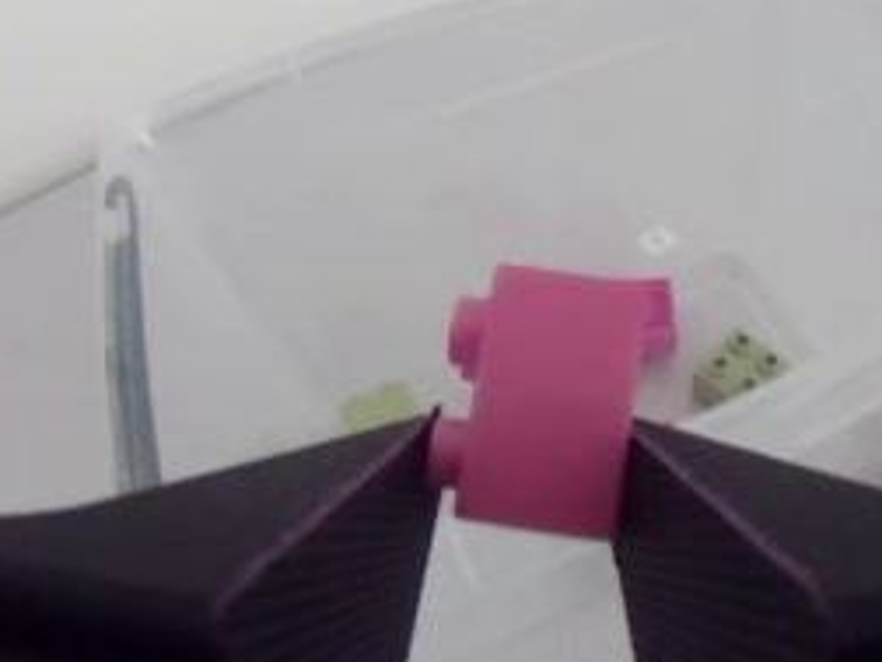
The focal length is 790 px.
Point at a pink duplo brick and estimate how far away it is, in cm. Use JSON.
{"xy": [554, 383], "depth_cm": 10.1}
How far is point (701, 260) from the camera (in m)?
0.403
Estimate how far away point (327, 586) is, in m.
0.060
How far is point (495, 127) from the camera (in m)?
0.303
